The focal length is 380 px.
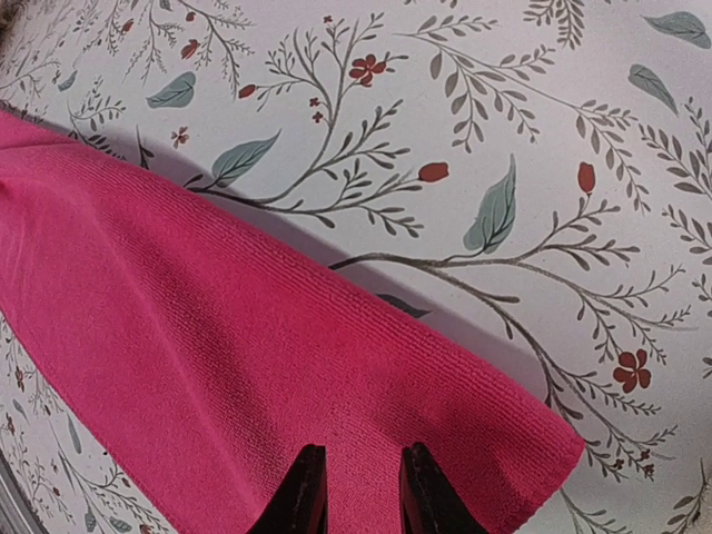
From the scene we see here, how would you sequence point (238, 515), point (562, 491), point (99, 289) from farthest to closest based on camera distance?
point (99, 289)
point (238, 515)
point (562, 491)

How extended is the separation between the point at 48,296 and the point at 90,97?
0.403 feet

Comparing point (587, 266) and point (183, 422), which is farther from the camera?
point (183, 422)

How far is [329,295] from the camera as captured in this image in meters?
0.113

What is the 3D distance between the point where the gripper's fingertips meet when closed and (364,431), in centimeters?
1.9

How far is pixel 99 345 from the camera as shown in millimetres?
151

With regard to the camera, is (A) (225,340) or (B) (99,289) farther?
(B) (99,289)

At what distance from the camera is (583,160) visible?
10.4cm

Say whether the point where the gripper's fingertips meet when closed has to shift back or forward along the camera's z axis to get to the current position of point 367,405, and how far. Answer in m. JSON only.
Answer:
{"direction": "forward", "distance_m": 0.019}

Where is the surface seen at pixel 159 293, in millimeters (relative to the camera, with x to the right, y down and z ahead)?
(-75, 11, 130)

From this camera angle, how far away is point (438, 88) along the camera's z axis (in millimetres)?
118

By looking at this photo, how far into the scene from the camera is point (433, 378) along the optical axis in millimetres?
103

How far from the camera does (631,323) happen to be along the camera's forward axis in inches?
3.81

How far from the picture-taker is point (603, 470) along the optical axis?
0.313 feet

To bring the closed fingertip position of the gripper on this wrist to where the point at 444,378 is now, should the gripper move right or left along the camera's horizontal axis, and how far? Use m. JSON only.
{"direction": "right", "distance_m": 0.023}

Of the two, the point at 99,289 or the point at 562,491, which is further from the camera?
the point at 99,289

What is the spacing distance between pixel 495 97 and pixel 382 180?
4.8cm

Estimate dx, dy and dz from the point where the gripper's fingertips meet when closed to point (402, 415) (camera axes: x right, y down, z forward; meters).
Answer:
(0.012, -0.006, 0.016)

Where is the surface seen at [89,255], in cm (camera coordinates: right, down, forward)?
(-13.3, -0.5, 15.6)

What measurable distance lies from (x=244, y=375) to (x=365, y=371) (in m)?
0.044

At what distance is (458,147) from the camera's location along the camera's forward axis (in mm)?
116

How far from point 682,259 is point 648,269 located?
0.57 inches

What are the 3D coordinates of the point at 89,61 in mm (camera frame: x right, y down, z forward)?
(-180, -136, 184)

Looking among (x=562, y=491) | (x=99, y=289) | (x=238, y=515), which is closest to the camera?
(x=562, y=491)

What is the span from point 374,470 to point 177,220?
11.0cm

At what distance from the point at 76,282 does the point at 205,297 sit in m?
0.095

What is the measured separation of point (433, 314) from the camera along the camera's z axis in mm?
116
